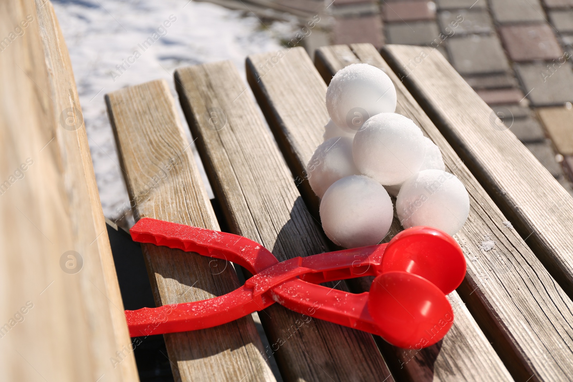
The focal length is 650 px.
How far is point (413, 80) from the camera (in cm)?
88.8
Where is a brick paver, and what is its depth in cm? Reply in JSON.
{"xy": [477, 54], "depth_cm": 133.6}
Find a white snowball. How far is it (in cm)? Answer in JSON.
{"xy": [389, 148], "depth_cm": 62.4}
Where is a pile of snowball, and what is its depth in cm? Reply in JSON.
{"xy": [379, 165], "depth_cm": 63.5}
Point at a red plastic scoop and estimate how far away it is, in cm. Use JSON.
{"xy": [299, 291], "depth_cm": 60.5}
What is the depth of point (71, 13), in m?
1.61
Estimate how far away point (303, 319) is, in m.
0.62
